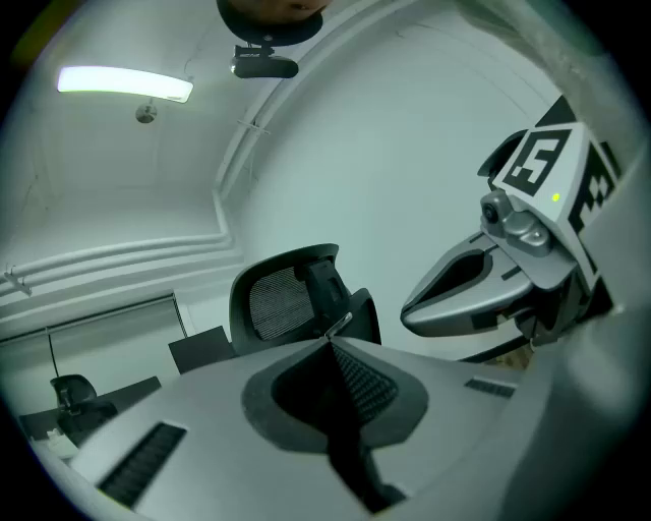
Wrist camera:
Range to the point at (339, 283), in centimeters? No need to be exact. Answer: 29 centimeters
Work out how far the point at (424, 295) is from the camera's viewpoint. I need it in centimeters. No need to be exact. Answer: 13 centimeters
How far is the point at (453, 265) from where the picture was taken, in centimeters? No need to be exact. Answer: 13 centimeters
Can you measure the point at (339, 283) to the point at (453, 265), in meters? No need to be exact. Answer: 0.19 meters
